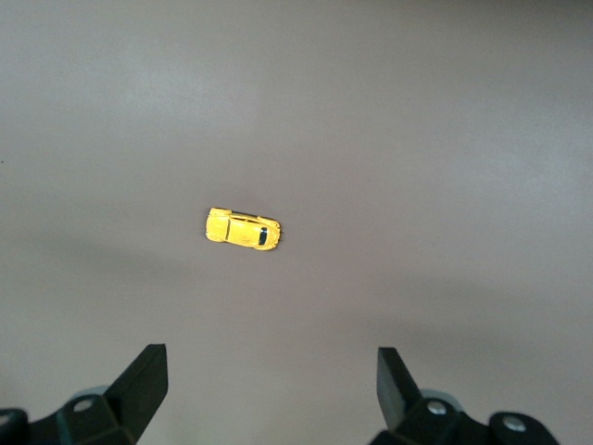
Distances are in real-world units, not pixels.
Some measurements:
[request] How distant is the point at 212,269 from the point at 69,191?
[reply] 25 cm.
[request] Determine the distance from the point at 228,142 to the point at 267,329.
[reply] 29 cm.
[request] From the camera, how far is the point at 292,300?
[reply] 54 cm.
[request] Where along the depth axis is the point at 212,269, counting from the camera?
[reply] 54 cm.
